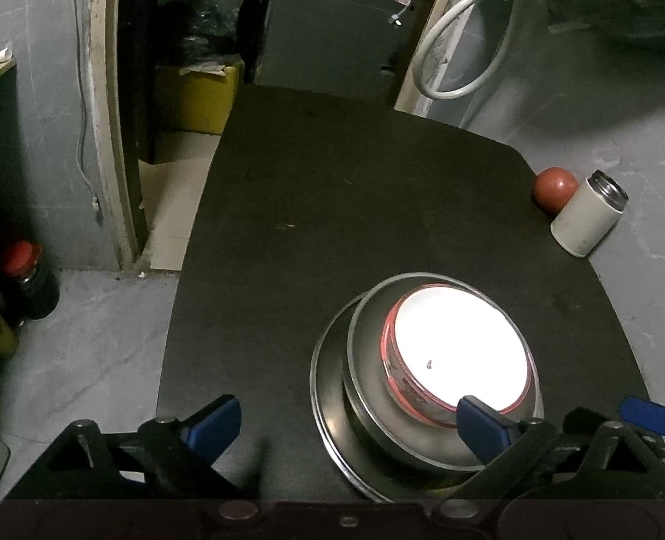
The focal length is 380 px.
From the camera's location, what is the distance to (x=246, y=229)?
324mm

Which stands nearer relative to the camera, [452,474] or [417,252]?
[452,474]

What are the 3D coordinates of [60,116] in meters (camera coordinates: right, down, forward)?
(-0.689, -0.410, 0.718)

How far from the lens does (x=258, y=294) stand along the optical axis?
11.10 inches

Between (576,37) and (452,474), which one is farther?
(576,37)

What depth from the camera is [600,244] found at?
431 millimetres

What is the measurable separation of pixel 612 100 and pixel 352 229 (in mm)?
443

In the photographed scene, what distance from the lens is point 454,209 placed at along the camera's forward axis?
16.62 inches

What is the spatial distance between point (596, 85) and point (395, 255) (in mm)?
449

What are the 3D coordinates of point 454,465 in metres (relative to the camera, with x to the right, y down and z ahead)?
(0.063, 0.100, 0.170)

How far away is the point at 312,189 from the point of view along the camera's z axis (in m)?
0.381

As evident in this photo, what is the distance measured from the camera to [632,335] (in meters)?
0.359

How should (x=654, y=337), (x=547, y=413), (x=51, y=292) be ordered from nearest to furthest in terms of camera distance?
(x=547, y=413) < (x=654, y=337) < (x=51, y=292)

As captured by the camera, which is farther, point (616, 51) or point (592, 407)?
point (616, 51)

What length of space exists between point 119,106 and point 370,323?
0.953m

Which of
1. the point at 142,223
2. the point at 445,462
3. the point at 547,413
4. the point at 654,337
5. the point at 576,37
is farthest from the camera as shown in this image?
the point at 142,223

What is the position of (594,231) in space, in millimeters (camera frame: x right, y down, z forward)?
(338, -59, 406)

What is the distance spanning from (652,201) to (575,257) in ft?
0.457

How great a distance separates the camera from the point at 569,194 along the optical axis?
0.442 meters

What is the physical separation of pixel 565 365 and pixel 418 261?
0.586 ft

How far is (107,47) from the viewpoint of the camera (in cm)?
64.3

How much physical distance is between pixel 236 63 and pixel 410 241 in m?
1.561

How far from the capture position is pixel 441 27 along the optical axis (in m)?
0.554
